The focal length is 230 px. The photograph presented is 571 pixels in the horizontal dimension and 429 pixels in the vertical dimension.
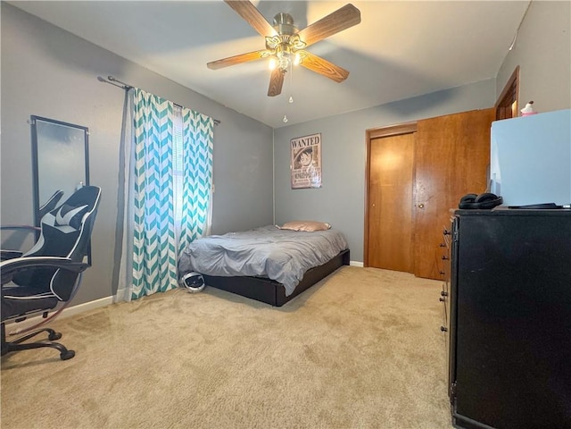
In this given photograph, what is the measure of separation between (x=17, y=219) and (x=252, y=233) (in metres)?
2.32

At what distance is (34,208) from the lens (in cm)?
188

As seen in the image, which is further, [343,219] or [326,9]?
[343,219]

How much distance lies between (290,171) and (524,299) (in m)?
3.73

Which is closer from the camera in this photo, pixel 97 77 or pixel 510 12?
pixel 510 12

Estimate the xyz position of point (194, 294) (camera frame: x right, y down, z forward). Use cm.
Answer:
(-100, 88, 257)

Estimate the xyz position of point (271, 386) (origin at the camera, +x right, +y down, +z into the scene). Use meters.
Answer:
(-0.08, 0.94, 1.27)

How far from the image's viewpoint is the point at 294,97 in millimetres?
3219

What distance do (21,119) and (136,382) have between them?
2150mm

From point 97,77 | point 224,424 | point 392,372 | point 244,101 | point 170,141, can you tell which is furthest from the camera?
point 244,101

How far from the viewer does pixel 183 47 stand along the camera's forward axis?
221 centimetres

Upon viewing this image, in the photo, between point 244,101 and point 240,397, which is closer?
point 240,397

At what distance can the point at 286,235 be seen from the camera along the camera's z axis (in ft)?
10.7

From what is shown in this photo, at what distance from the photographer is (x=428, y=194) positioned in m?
3.00

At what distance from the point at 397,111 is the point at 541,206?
115 inches

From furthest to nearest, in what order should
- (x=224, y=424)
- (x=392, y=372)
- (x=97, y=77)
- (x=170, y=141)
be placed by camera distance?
1. (x=170, y=141)
2. (x=97, y=77)
3. (x=392, y=372)
4. (x=224, y=424)

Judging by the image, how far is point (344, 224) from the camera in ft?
12.5

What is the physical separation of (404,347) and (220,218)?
109 inches

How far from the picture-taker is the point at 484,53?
2.27 m

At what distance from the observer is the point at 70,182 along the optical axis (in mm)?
2059

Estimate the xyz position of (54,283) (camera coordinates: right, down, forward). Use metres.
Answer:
(-1.48, 0.44, 1.48)

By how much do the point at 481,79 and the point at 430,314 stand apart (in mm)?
2785

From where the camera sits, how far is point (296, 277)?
2.22 m
